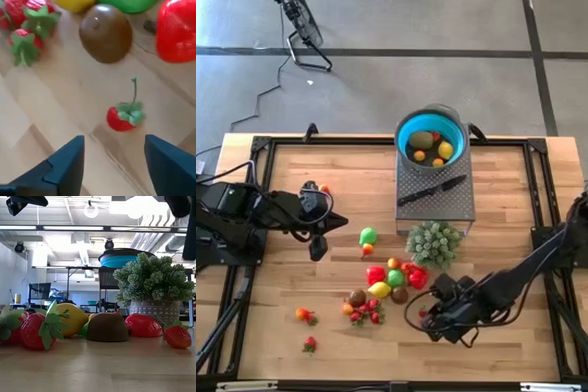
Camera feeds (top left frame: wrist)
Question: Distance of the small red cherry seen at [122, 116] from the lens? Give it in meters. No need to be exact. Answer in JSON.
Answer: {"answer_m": 0.17}

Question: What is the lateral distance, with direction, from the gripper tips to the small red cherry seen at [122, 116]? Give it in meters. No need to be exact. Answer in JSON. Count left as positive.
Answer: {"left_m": -0.01}

